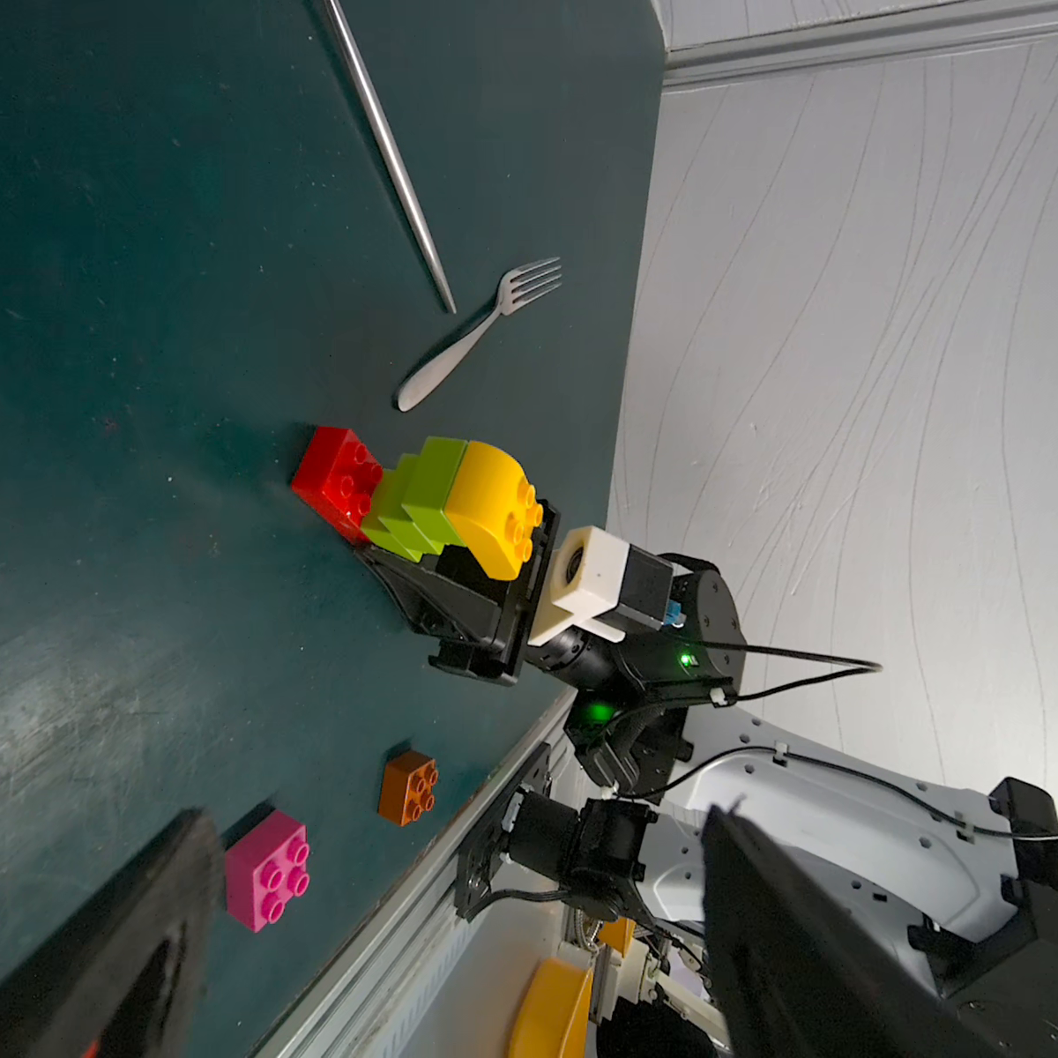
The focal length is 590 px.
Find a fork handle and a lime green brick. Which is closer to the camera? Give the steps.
Fork handle: pixel (436, 368), depth ≈ 35.1 cm
Lime green brick: pixel (443, 453), depth ≈ 24.2 cm
Comparison: 24.2 < 35.1
Closer to the camera: lime green brick
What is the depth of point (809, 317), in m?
0.690
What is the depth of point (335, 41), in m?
0.247
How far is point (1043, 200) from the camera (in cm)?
59.7
